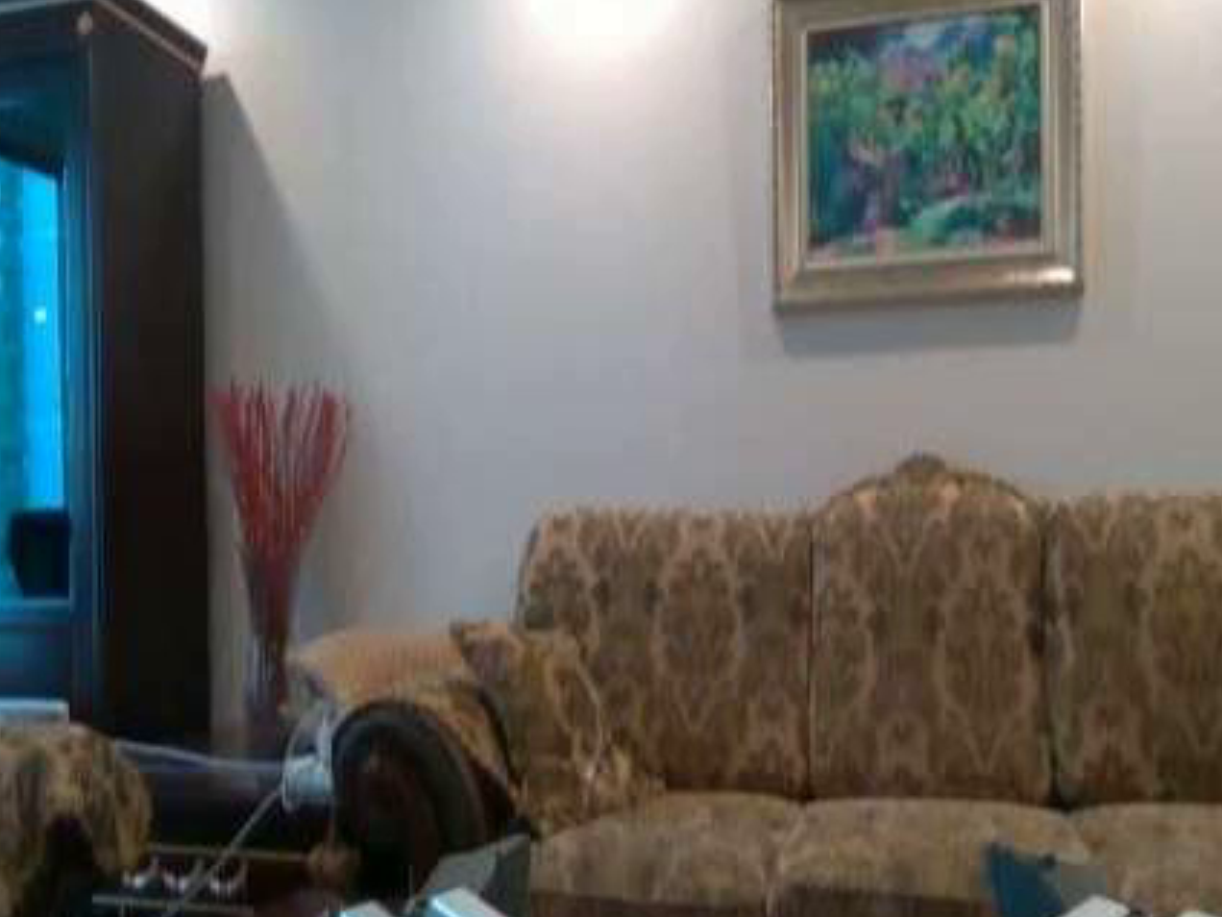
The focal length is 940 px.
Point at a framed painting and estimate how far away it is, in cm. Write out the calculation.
Location: (926, 82)
Opposite edges: (776, 130), (1079, 126)
Apparent span = √((1079 − 776)² + (130 − 126)²) = 303 px
Physical span ≈ 75.9 cm
Depth = focal length × physical span / apparent span = 940 × 75.9 / 303 = 235.5 cm
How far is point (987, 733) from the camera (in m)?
2.046
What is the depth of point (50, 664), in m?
2.543
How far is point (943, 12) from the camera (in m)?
2.397
